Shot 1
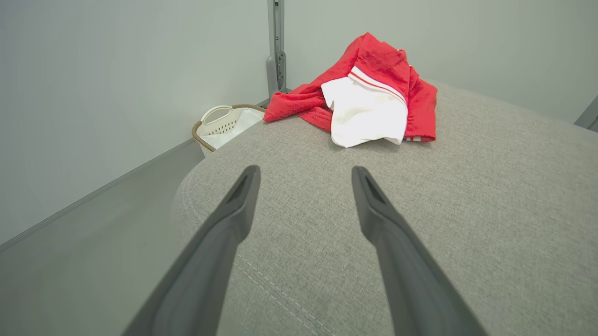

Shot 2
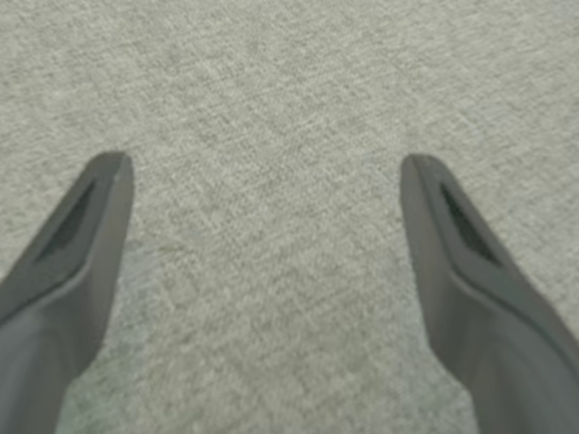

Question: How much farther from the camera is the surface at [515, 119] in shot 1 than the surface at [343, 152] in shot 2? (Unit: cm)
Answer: 17.6 centimeters.

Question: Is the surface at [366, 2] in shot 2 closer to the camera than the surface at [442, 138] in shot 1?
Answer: Yes.

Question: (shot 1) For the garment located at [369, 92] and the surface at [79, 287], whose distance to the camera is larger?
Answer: The surface at [79, 287].

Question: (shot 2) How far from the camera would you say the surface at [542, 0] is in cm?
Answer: Approximately 19.6 centimeters.

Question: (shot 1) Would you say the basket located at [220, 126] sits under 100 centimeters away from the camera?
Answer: Yes.

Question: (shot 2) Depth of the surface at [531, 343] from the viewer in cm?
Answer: Approximately 7.4 centimeters.

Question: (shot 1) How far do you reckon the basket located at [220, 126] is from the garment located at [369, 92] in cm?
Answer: Approximately 52.6 centimeters.

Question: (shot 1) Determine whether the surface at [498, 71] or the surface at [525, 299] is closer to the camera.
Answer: The surface at [525, 299].

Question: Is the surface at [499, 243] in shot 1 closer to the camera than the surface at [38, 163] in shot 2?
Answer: No.

